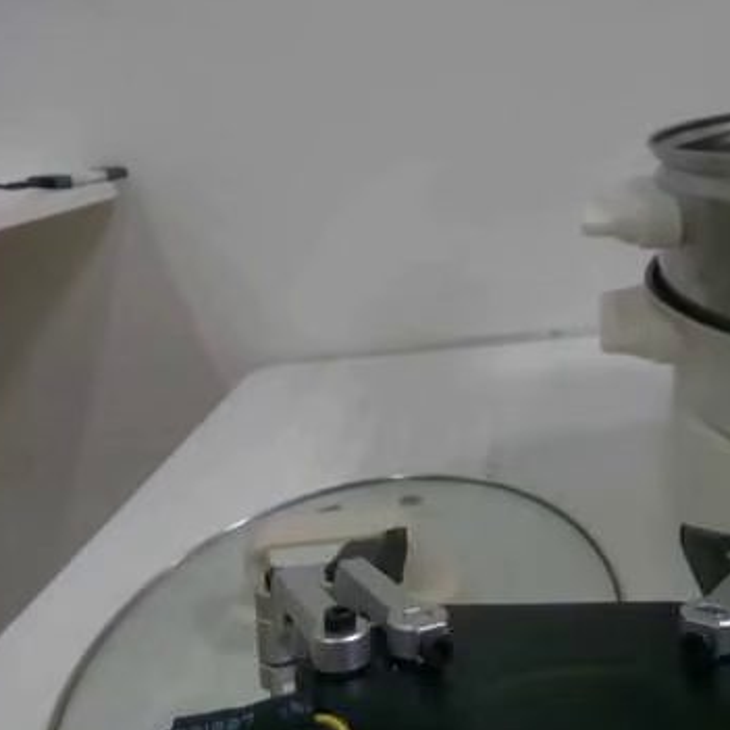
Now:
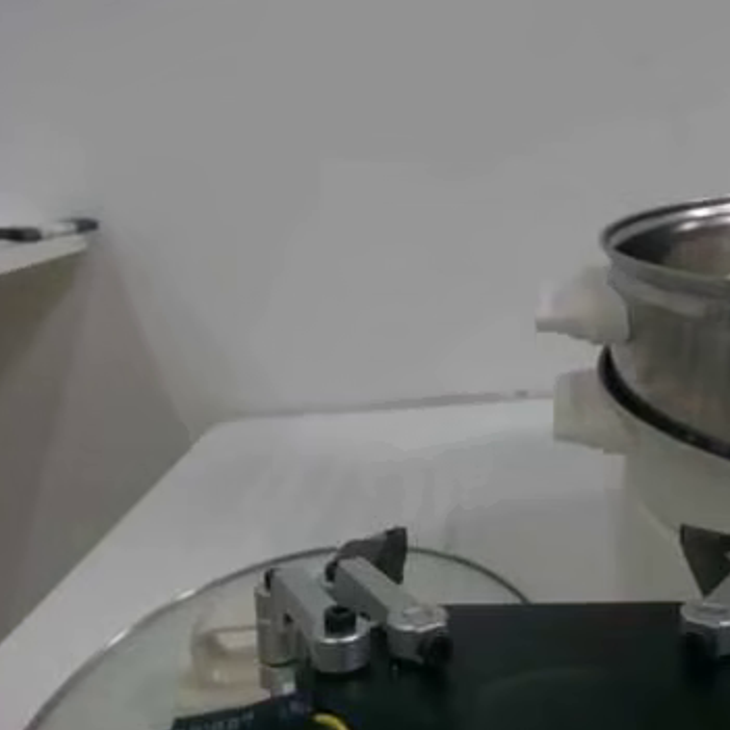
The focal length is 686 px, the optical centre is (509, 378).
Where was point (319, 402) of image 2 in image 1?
[353, 345]
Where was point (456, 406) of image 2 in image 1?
[491, 345]
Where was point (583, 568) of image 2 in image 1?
[629, 492]
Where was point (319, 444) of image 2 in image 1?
[355, 385]
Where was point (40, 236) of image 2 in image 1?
[72, 183]
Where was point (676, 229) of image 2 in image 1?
[721, 137]
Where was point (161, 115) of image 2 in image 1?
[183, 54]
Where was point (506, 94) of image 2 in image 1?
[534, 16]
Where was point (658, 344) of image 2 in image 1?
[713, 239]
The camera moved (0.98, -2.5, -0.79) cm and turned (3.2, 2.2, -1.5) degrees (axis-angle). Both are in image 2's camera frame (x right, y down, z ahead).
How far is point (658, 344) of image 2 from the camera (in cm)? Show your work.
Same point in image 1: (713, 239)
Lens distortion: small
Corrected for the turn = (713, 239) rotated by (-3.2, -2.2, 1.5) degrees = (686, 285)
Disparity in y = 285 - 344 = -59 px
Pixels from centre = 285 - 378 = -93 px
Depth = (focal length * move down - pixels from centre * move ahead) / disparity = (686 * (-2.5) - (-93) * (-0.79)) / (-59) = (-1715 - 73.47) / (-59) = -1788.47 / (-59) = 30.3 cm
